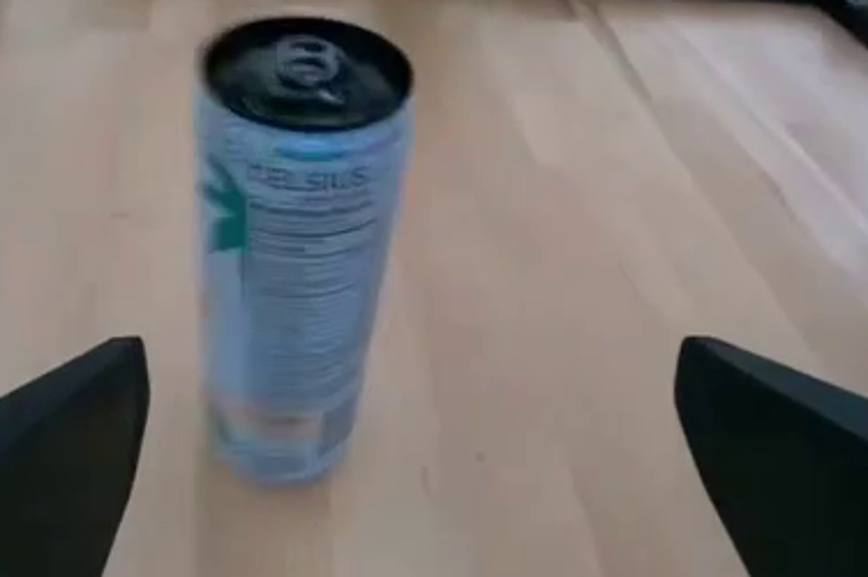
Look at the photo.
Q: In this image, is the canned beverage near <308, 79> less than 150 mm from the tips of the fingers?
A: yes
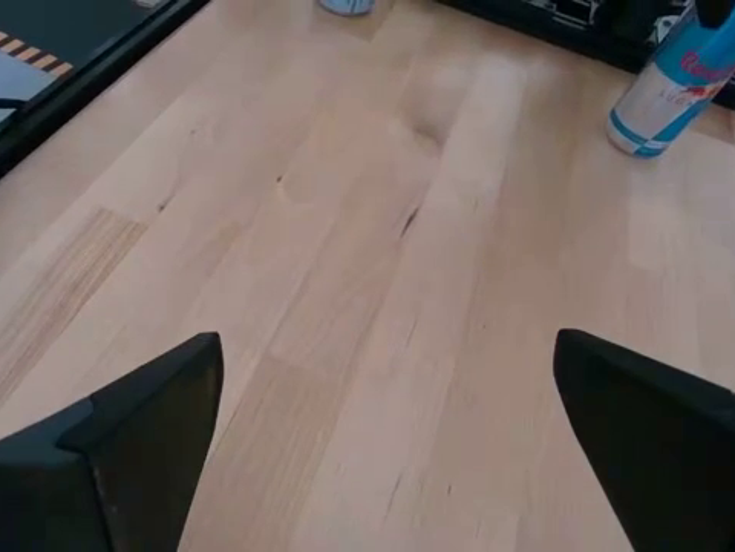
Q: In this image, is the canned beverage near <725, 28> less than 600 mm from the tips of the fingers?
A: yes
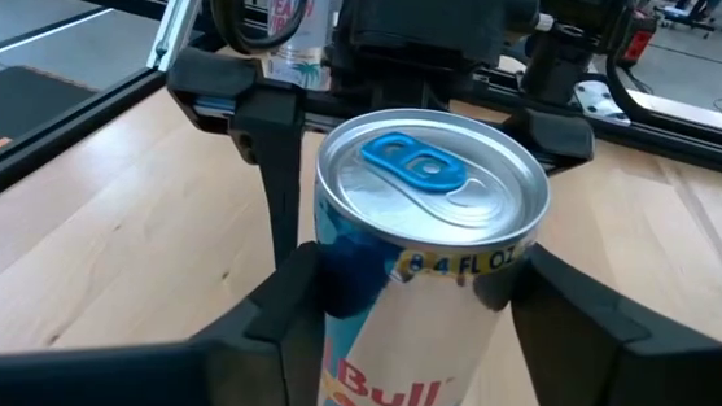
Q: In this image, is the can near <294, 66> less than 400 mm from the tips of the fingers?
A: yes
